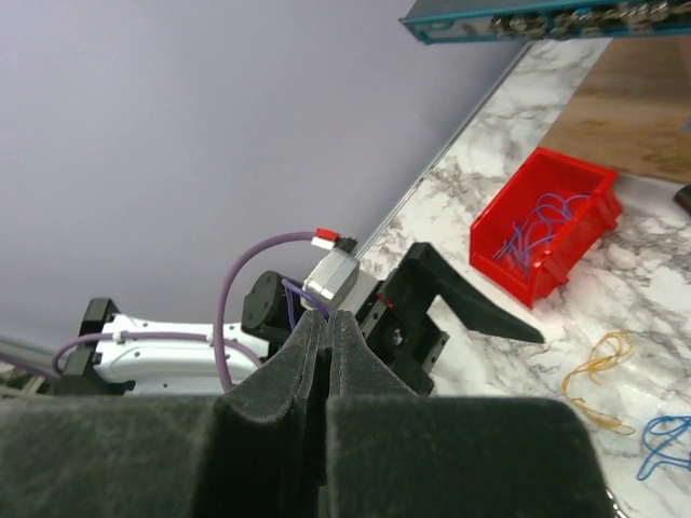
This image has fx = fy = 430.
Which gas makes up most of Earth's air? Nitrogen
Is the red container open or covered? Open
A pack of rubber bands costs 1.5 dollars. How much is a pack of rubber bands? A pack of rubber bands costs 1.5 dollars.
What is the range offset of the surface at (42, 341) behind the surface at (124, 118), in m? Looks like 0.106 meters.
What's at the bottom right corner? A blue string-like loop
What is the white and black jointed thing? A robot arm
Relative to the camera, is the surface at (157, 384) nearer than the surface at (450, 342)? Yes.
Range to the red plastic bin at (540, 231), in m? About 0.588 meters from the camera.
